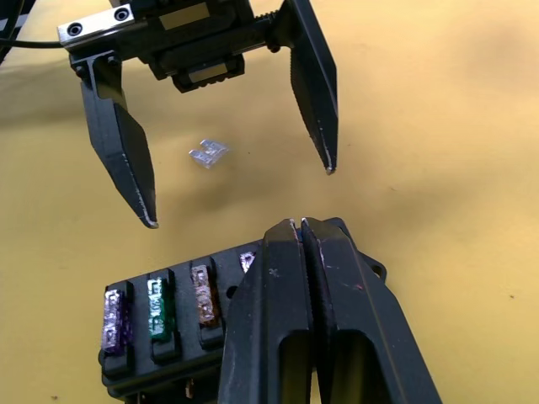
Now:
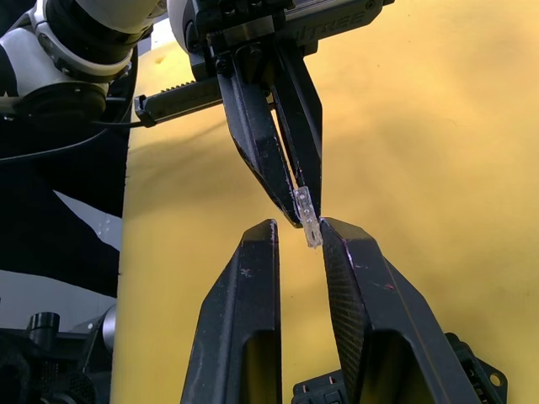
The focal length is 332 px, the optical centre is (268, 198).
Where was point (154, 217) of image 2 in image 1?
[15, 132]
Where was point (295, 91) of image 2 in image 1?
moved
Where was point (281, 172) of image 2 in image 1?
moved
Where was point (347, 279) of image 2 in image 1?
on the gripper
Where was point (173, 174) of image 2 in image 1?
[52, 90]
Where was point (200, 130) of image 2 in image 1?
hidden
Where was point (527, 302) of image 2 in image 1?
[421, 206]
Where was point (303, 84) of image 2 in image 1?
moved
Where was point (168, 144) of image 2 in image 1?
[54, 62]
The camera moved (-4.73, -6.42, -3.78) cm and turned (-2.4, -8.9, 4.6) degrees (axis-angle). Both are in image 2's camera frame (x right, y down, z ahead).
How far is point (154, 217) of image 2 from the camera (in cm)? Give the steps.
Match in image 1: (15, 132)
Lens distortion: small
Corrected for the turn = (15, 132) rotated by (2.4, 8.9, -4.6) degrees = (82, 141)
Parallax in y = 141 - 217 = -76 px
Pixels from centre = 141 - 198 = -57 px
Depth = (focal length * move down - pixels from centre * move ahead) / parallax = (332 * (-6.42) - (-57) * (-3.78)) / (-76) = (-2131.44 - 215.46) / (-76) = -2346.9 / (-76) = 30.9 cm
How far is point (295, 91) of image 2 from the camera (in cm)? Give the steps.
Match in image 1: it moved, so can't triangulate
Estimated depth ~ 12.6 cm
